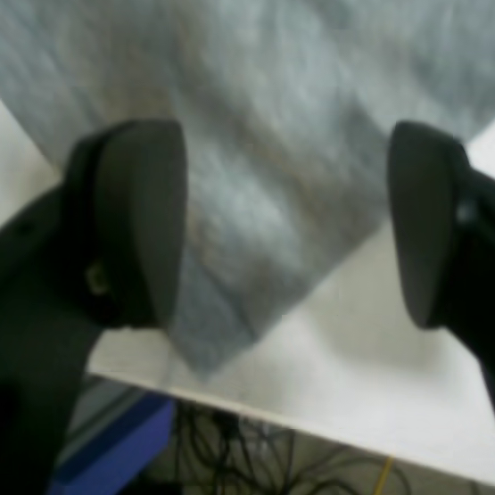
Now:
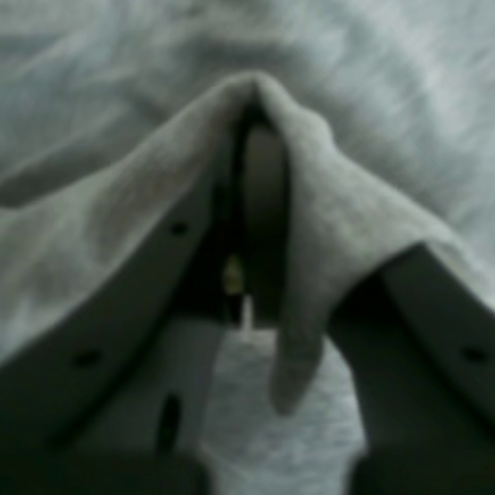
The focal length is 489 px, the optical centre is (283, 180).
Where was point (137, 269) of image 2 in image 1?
on the gripper
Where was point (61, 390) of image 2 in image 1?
on the gripper
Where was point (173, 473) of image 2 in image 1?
on the gripper
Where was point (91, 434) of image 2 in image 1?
on the gripper
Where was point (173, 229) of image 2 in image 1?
on the gripper
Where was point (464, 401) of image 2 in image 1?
on the gripper
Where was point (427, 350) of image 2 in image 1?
on the gripper
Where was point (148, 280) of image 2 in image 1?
on the gripper
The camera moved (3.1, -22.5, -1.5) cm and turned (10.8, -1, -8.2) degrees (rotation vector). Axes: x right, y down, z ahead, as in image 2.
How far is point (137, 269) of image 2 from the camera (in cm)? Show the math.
Match in image 1: it moves with the camera, so can't triangulate
Estimated depth ~ 7.4 cm
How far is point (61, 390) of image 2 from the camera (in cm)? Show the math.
Match in image 1: it moves with the camera, so can't triangulate
Estimated depth ~ 5.3 cm
